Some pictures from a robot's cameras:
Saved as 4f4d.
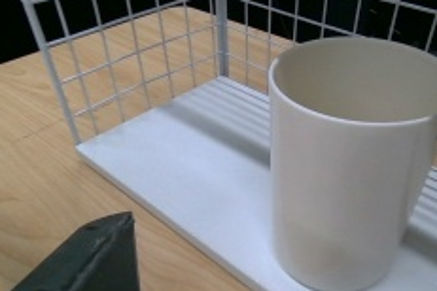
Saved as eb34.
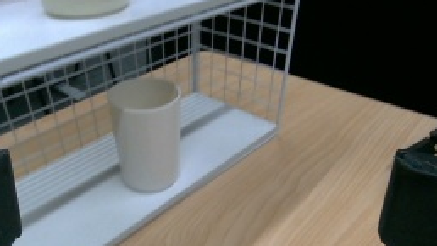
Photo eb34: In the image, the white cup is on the left.
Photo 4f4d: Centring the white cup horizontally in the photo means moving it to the left.
